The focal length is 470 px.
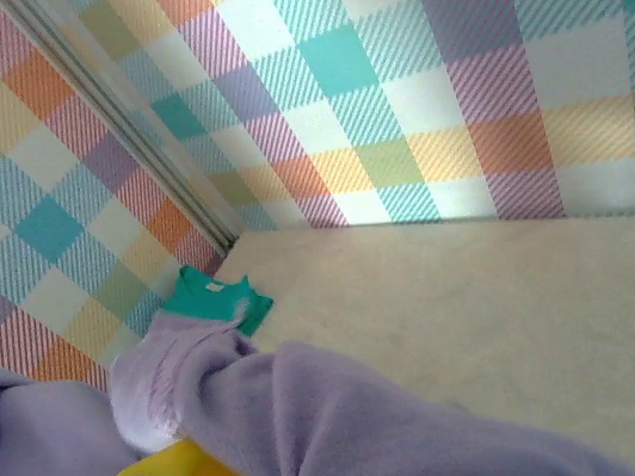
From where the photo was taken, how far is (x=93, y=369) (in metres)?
0.823

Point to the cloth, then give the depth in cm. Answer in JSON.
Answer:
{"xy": [390, 439], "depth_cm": 6.9}

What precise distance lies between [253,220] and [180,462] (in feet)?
3.053

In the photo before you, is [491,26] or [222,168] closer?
[491,26]

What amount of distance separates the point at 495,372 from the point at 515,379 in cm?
2.2

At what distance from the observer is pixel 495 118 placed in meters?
0.597

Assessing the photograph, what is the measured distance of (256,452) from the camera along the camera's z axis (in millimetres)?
69

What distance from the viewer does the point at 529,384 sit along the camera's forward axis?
51.7cm

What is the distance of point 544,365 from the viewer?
524 millimetres

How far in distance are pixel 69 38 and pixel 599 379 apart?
913 millimetres

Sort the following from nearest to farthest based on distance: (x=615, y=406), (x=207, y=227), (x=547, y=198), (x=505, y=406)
(x=615, y=406)
(x=505, y=406)
(x=547, y=198)
(x=207, y=227)

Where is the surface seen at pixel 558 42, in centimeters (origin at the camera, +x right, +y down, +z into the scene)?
(24.9, -20.3, 50.4)

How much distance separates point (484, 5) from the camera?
50.4cm

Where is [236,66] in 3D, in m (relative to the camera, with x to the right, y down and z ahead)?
(-0.120, -0.254, 0.693)

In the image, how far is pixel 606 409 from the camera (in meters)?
0.466

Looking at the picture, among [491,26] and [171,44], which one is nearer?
[491,26]

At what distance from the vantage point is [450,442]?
6.7 cm

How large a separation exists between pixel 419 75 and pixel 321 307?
37.1 centimetres
